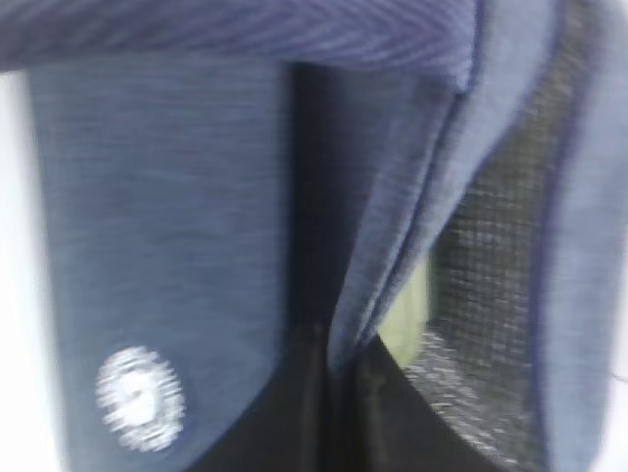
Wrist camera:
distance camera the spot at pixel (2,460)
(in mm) Looks like 260 mm.
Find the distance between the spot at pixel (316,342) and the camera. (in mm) That's 106 mm.
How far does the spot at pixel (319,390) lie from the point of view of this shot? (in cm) Approximately 9.2 cm.
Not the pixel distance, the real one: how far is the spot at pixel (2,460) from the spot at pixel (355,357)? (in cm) The distance is about 23.3 cm.
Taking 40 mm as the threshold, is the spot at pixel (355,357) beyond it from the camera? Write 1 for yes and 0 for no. 1
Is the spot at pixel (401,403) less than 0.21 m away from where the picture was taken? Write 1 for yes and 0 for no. 1
